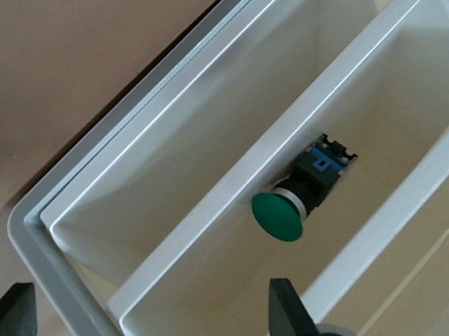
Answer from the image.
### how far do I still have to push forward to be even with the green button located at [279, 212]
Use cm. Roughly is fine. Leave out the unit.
8

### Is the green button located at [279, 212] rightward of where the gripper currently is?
Yes

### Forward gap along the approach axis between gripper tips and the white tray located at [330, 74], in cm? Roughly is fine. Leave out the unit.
6

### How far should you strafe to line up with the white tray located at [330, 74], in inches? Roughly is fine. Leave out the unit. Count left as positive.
-4

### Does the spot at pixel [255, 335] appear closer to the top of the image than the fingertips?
No

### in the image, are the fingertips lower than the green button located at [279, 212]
Yes

